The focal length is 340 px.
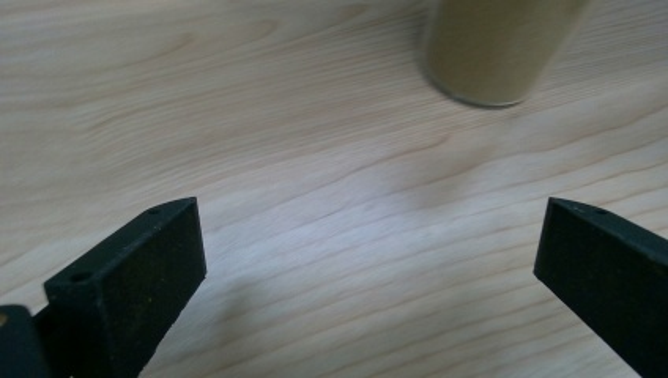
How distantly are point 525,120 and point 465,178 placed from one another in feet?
0.180

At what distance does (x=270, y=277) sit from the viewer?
0.457 feet

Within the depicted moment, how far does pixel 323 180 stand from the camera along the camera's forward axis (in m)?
0.160

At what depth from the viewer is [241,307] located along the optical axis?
0.132m

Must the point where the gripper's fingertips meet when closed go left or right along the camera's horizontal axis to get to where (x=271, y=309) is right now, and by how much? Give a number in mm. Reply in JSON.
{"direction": "left", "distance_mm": 34}

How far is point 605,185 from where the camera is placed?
166mm

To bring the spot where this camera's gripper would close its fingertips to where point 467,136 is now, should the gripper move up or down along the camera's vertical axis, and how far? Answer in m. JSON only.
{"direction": "up", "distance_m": 0.035}

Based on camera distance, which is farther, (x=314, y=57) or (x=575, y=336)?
(x=314, y=57)

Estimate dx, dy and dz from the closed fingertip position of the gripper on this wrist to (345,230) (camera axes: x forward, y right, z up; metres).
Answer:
(0.037, -0.004, -0.011)

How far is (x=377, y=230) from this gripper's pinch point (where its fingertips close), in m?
0.040

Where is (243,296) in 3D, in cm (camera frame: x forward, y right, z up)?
(13.4, -3.6, -4.2)

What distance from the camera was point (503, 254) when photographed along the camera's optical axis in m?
0.149

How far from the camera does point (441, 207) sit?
0.520 ft

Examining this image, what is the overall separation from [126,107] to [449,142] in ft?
0.544

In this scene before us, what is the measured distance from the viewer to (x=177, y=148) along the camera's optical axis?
0.532 ft

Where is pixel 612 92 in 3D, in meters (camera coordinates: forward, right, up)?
(0.197, 0.162, 0.057)

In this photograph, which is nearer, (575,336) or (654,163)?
(575,336)

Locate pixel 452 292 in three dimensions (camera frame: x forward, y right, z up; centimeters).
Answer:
(13.9, 4.9, -4.2)

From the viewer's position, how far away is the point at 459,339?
0.131 metres

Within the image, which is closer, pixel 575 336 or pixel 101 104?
pixel 575 336

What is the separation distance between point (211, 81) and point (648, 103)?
24.8 cm

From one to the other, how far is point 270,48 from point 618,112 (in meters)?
0.201

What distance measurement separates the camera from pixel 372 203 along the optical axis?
157mm

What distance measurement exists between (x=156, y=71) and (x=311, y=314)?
15.4cm
